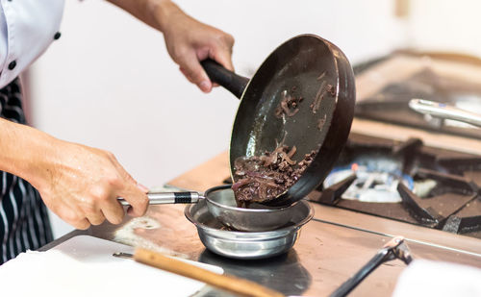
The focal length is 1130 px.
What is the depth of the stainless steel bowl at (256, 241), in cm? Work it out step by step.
Endpoints: (185, 216), (312, 216)
Real span ≈ 13.3 cm
Span in the image = 312 − 185 = 127 px
Distance = focal length × real span / span in the image = 1130 × 13.3 / 127 = 118.3 cm
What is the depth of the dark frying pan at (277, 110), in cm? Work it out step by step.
Endpoints: (271, 52), (308, 193)
Real span ≈ 16.2 cm
Span in the image = √((308 − 271)² + (193 − 52)²) = 146 px
Distance = focal length × real span / span in the image = 1130 × 16.2 / 146 = 125.4 cm
